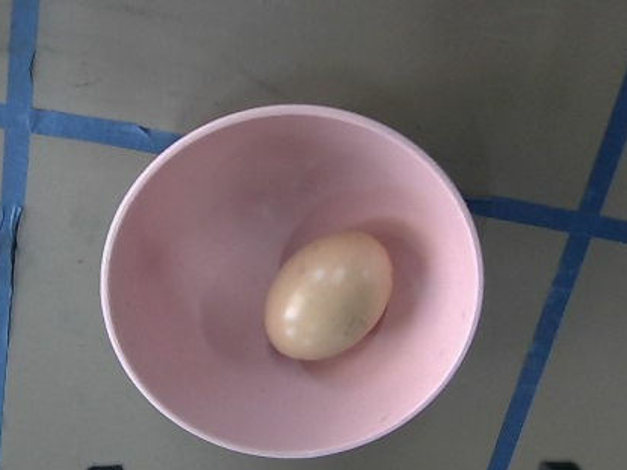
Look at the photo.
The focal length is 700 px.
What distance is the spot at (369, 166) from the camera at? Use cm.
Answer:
~25.7 cm
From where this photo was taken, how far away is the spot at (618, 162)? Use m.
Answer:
~0.294 m
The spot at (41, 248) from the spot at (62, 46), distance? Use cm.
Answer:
~8.5 cm
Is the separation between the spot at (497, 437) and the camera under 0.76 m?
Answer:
yep
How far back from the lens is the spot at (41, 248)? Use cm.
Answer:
~29.2 cm
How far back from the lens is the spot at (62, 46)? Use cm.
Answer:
~26.6 cm
